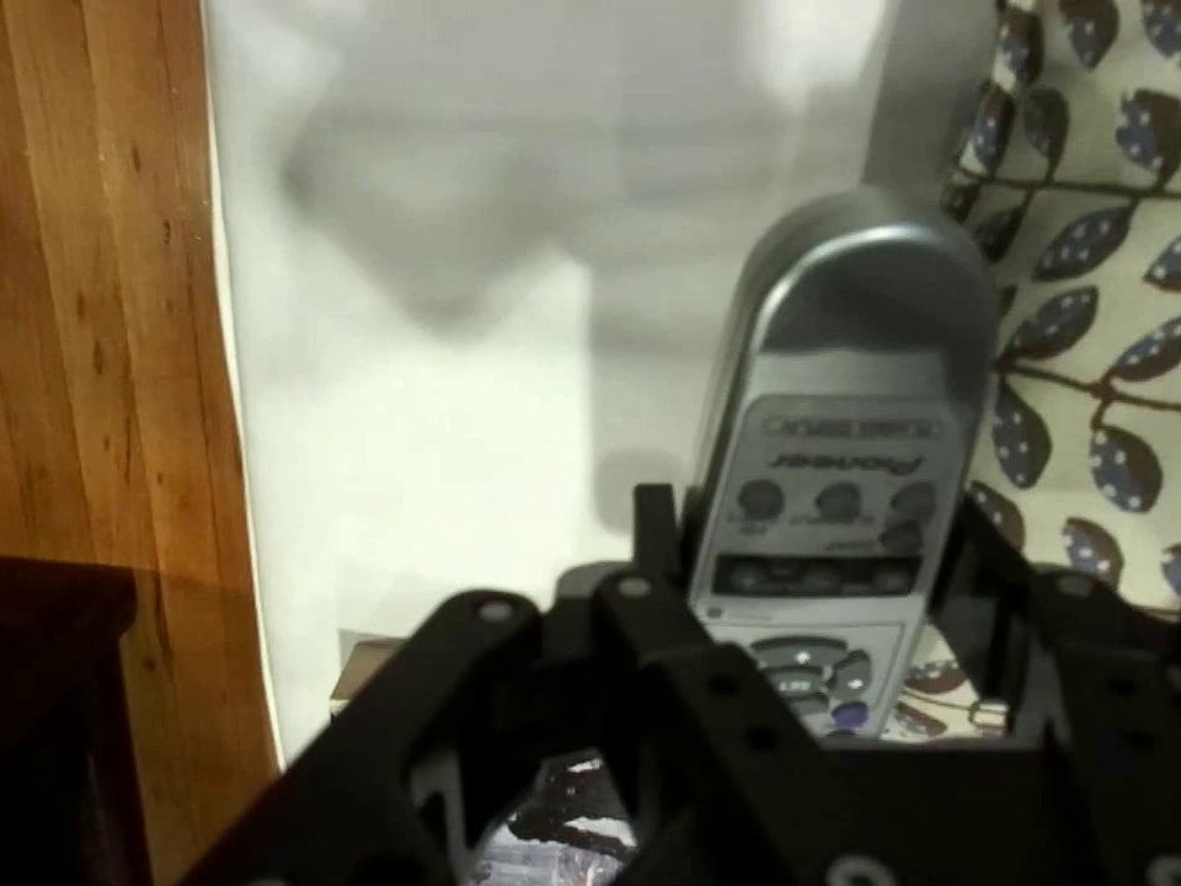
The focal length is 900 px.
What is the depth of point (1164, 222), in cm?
15.5
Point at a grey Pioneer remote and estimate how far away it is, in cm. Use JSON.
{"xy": [860, 330], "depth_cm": 12.9}
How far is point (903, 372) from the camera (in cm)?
13.3
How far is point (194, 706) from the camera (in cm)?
103.4
